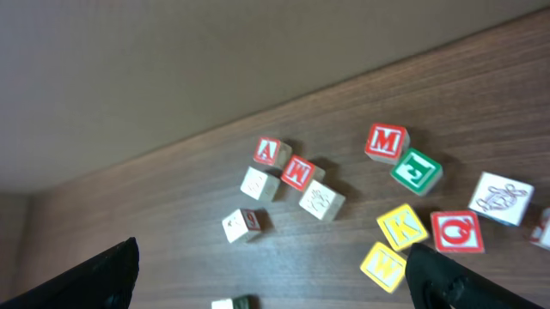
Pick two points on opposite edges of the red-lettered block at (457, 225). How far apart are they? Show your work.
Real size ≈ 3.0 cm
Edge pixels: (457, 211), (457, 251)
Apparent size = 251 - 211 = 40 px
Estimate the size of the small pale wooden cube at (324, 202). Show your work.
Real size ≈ 4.0 cm
Edge pixels: (305, 191), (338, 211)
Apparent size = √((338 - 305)² + (211 - 191)²) = 39 px
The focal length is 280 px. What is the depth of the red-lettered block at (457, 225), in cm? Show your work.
Depth = focal length × real size / apparent size = 280 × 3.0 / 40 = 21.0 cm
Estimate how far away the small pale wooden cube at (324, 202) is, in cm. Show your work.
Depth = focal length × real size / apparent size = 280 × 4.0 / 39 = 28.7 cm
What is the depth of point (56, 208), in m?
0.641
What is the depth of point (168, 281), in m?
0.396
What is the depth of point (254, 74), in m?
0.304
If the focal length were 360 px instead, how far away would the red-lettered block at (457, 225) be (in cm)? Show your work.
Depth = focal length × real size / apparent size = 360 × 3.0 / 40 = 27.0 cm
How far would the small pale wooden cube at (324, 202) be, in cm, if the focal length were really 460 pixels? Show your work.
Depth = focal length × real size / apparent size = 460 × 4.0 / 39 = 47.2 cm
